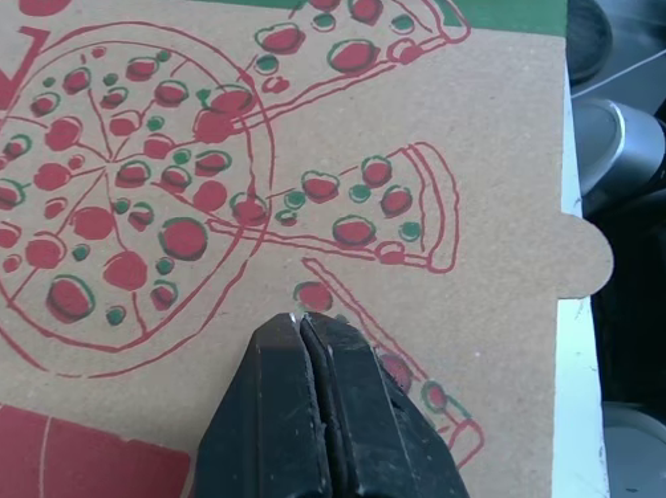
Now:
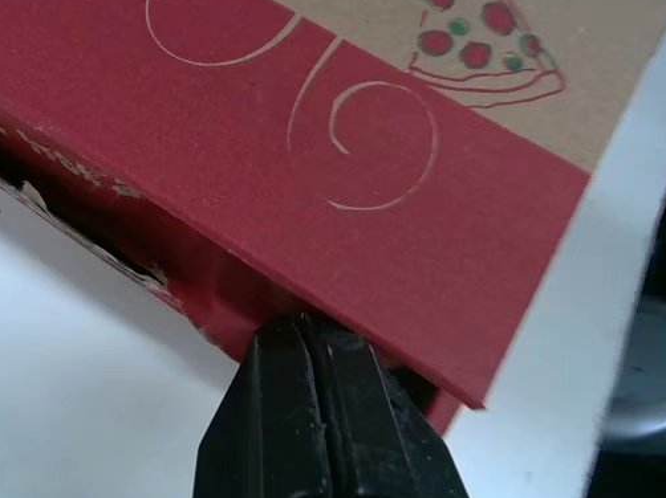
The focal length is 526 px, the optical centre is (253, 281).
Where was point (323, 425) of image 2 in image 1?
on the gripper
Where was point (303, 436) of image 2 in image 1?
on the gripper
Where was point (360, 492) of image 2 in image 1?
on the gripper
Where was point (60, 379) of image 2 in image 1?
out of view
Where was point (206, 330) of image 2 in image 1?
out of view
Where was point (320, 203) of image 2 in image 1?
out of view
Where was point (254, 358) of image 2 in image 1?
on the gripper
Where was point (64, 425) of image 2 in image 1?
out of view
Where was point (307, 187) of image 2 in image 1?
out of view
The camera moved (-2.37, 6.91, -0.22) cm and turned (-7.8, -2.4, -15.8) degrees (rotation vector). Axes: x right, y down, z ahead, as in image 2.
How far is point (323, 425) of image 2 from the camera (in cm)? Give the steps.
Match in image 1: it moves with the camera, so can't triangulate
Estimated depth ≈ 6.5 cm
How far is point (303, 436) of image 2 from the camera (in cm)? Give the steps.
Match in image 1: it moves with the camera, so can't triangulate
Estimated depth ≈ 6.2 cm
